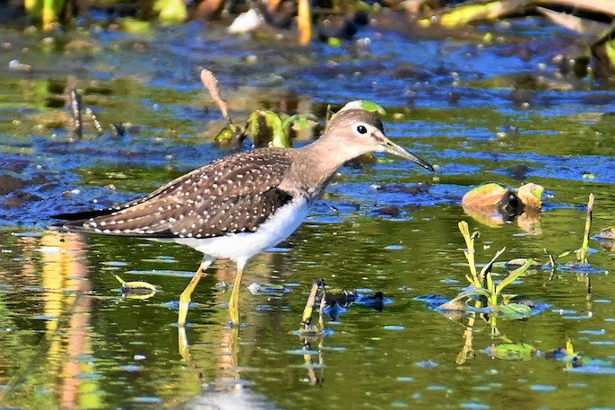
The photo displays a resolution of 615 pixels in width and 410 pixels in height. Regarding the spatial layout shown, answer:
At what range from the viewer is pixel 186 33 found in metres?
26.5

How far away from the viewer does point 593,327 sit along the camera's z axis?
13.5 metres

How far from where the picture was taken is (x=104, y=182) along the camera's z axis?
18954 millimetres

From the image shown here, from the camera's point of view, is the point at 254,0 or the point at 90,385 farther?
the point at 254,0

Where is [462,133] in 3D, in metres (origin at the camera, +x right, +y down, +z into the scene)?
(0.98, -0.45, 21.85)

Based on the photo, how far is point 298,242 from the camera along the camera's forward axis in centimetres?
1691

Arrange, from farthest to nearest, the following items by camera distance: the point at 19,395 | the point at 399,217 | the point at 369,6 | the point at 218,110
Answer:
the point at 369,6, the point at 218,110, the point at 399,217, the point at 19,395

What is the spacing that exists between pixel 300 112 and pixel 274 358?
10025mm

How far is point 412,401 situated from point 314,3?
1549cm

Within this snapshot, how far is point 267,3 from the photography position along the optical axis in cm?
2656

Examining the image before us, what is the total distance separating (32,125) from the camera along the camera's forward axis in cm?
2188

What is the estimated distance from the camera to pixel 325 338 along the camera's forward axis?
1326 centimetres

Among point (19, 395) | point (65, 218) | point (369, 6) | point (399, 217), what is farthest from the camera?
point (369, 6)

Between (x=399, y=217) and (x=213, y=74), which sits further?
(x=213, y=74)

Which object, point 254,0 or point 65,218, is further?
point 254,0

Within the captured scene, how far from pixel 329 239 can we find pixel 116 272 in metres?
1.62

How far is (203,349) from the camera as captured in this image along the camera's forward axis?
13.2 metres

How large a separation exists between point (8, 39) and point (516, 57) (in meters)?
3.92

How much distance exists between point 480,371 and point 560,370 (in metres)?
0.30

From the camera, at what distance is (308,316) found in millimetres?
13203

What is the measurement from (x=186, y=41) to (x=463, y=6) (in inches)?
86.5

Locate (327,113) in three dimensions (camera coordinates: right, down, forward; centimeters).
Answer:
(11, -52, 1965)

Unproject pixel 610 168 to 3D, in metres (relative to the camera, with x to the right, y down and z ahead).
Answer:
(1.74, -0.21, 19.92)
